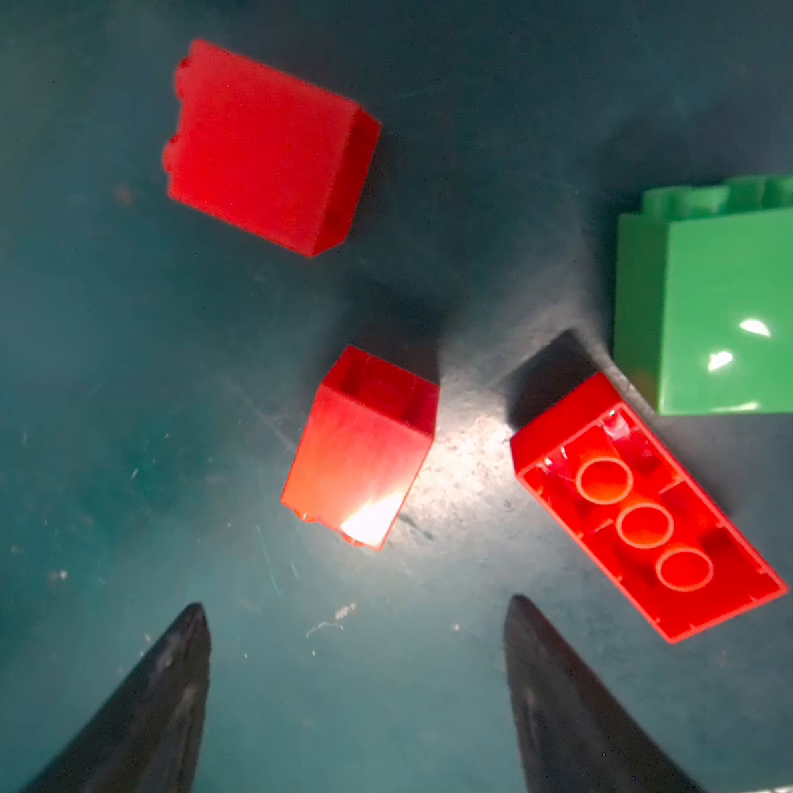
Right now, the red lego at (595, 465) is 8 cm from the gripper tips.
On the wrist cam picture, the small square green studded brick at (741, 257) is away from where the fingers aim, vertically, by 7 cm up.
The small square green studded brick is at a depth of 9 cm.
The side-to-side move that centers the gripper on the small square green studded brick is 8 cm to the right.
